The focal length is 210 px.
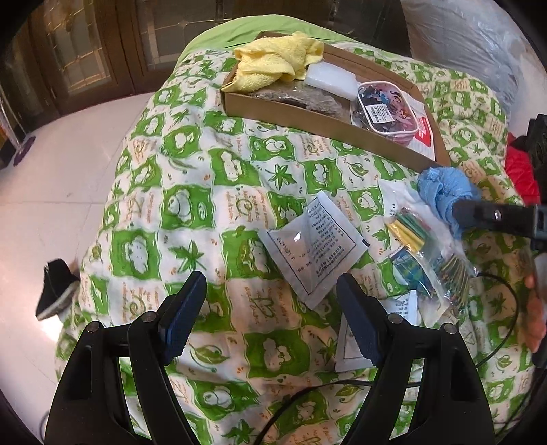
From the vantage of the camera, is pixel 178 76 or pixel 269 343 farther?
pixel 178 76

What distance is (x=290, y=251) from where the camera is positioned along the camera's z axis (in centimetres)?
15.7

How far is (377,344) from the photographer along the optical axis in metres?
0.06

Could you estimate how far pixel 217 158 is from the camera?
0.17 m

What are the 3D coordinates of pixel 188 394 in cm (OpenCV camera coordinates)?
(-5.3, 11.0, 9.5)

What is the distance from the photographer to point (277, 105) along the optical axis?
0.601 feet

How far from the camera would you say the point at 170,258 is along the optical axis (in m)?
0.14

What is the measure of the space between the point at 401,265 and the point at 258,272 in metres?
0.13

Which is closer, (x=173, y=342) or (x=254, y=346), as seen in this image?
(x=173, y=342)

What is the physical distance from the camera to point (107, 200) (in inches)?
7.18

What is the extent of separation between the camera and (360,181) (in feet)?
0.67

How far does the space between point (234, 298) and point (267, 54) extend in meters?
0.23

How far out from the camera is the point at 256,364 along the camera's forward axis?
0.12 metres

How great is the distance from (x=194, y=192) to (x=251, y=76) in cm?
12.8

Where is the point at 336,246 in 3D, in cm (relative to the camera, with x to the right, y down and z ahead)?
(5.5, 1.9, 17.2)

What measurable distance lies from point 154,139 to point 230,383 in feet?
0.74

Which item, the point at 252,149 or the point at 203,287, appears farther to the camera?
the point at 252,149

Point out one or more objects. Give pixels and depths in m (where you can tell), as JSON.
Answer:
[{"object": "black shoe", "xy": [55, 291]}, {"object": "blue towel", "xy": [441, 188], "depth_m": 0.182}, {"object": "white printed packet", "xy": [315, 246], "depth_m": 0.166}, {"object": "black cable", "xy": [342, 380]}, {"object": "large plastic bag", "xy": [462, 45]}]
